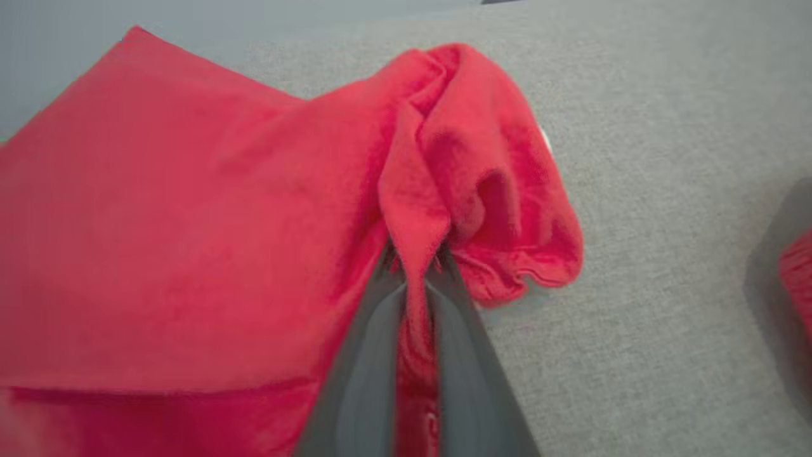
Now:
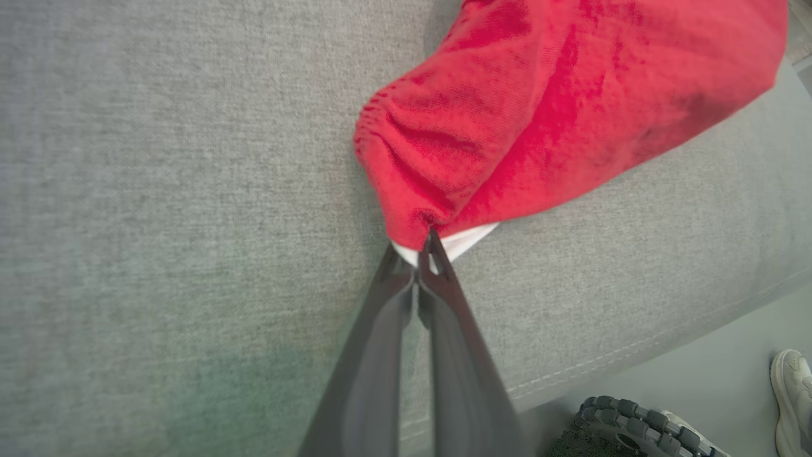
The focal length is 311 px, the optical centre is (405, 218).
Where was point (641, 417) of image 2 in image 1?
out of view
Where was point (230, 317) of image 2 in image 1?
out of view
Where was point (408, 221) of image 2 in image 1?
moved
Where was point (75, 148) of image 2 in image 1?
out of view
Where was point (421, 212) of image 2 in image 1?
moved
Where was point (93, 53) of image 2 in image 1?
out of view
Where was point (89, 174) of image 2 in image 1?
out of view
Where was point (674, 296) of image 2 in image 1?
out of view
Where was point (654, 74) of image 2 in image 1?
out of view
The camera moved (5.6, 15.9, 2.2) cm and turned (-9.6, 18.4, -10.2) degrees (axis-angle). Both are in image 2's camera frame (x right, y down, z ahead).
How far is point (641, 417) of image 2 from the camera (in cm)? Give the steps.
In image 1: out of view, so can't triangulate
Depth by eye ~ 36.3 cm
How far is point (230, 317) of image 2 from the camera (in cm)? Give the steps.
In image 1: out of view, so can't triangulate
Depth by eye ~ 8.6 cm
